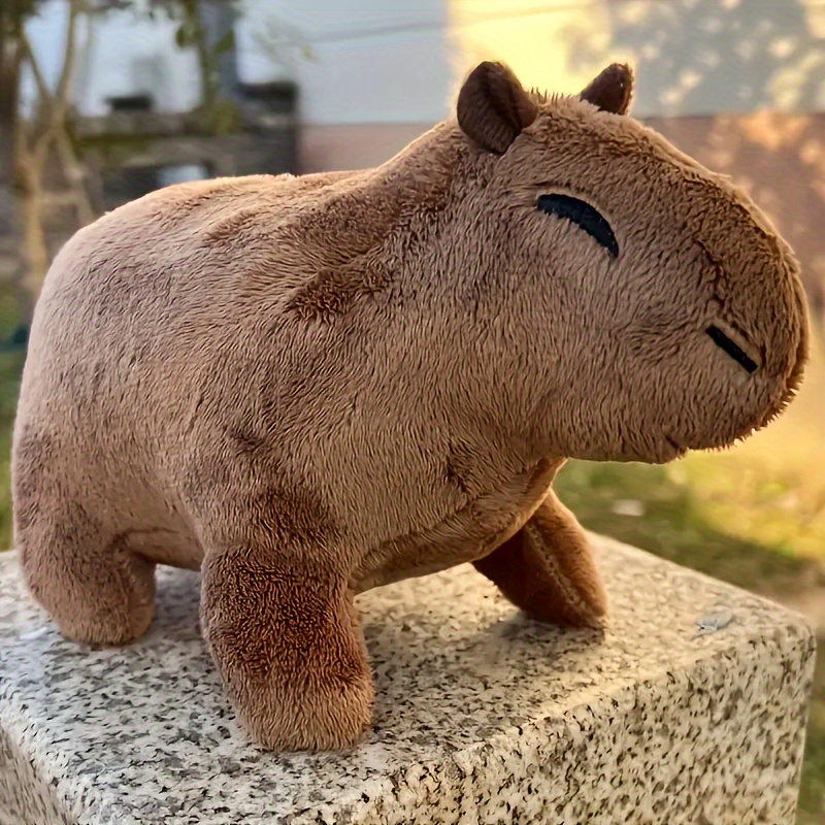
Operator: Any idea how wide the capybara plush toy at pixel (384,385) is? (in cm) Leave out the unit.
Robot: 17.0
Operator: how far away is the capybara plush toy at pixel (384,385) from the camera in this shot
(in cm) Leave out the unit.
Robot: 46.9
